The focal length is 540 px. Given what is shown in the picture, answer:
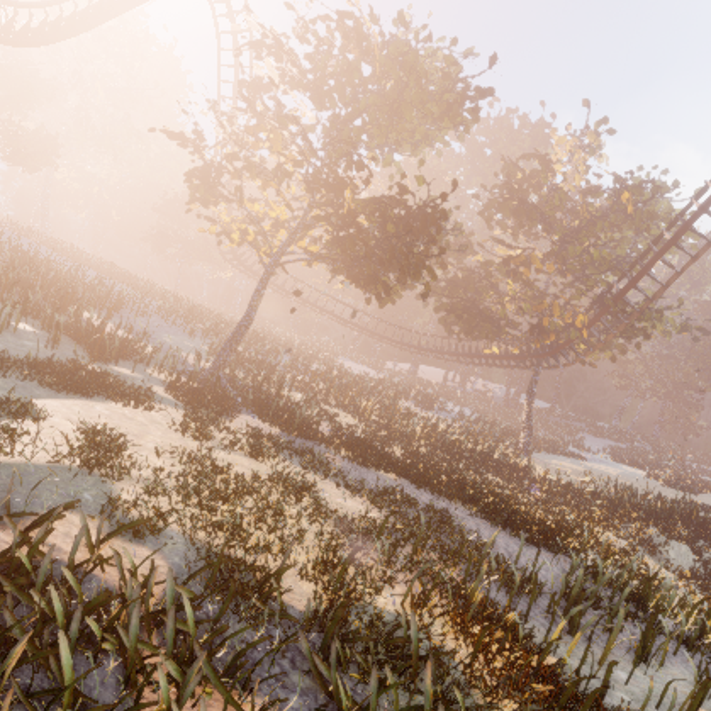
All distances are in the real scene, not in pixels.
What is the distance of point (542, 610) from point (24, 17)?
66.2 meters

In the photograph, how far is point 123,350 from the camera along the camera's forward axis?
1903cm

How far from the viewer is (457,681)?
645 cm

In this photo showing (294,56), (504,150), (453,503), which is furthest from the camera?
(504,150)

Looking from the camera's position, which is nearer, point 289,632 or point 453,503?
point 289,632

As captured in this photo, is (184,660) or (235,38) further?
(235,38)

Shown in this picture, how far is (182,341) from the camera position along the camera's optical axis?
2681cm

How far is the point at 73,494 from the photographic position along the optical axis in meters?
7.94

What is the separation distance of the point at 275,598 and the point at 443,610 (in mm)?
3170

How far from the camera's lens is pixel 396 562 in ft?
31.3

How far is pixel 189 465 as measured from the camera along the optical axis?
11.1 meters

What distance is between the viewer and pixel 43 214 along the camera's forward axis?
52.9m

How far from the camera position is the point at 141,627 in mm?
5449

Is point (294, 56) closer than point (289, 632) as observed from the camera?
No

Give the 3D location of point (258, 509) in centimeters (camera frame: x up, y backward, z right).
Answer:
(-303, -1012, -190)

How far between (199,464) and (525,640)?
7184mm

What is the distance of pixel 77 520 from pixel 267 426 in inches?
419

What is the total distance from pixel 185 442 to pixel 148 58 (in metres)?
55.8

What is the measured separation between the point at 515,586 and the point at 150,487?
6893 mm

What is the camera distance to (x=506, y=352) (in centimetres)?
4152

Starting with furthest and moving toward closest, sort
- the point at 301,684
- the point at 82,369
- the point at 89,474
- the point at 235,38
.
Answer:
the point at 235,38 → the point at 82,369 → the point at 89,474 → the point at 301,684

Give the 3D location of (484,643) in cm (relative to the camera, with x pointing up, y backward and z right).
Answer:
(-427, -776, 187)

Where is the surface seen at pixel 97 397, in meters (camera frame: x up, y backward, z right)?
(-1.14, -13.35, -6.65)
